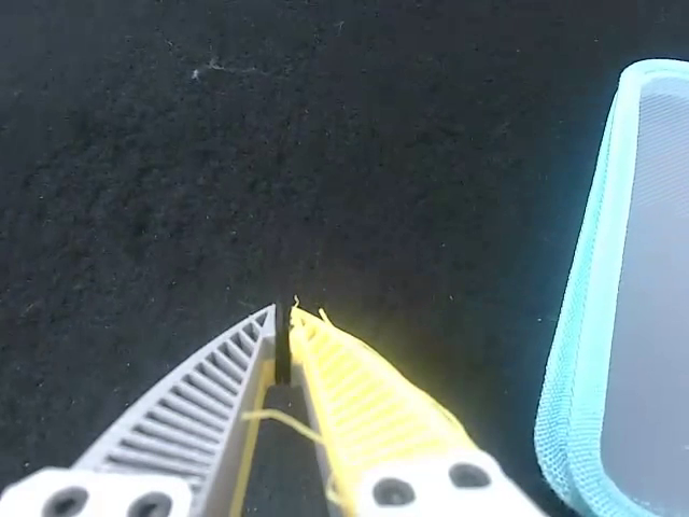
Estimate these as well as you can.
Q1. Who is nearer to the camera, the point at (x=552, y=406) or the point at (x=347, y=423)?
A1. It's the point at (x=347, y=423).

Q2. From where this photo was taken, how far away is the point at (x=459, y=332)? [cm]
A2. The depth is 19.2 cm.

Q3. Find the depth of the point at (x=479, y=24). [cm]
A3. Somewhere near 29.1 cm.

